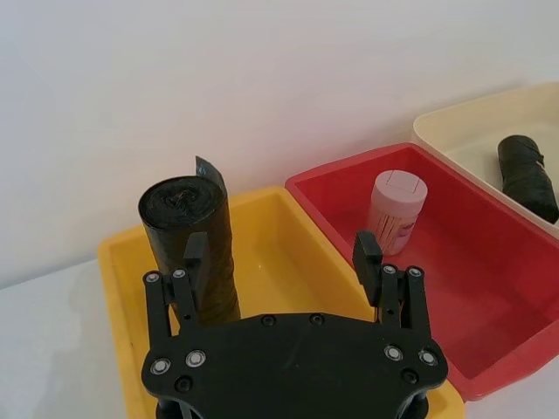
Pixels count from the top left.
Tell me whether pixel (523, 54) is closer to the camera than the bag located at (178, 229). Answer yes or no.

No

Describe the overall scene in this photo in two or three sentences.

Three open bins, one yellow, one red and one cream, sit in a row on a white surface against a pale wall. The yellow and cream bins each have a black roll in them, and the red bin holds a pink container. A black two-fingered gripper reaches in from the bottom of the view.

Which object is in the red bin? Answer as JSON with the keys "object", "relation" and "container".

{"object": "pink container", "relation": "in", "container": "red bin"}

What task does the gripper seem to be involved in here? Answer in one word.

Sorting

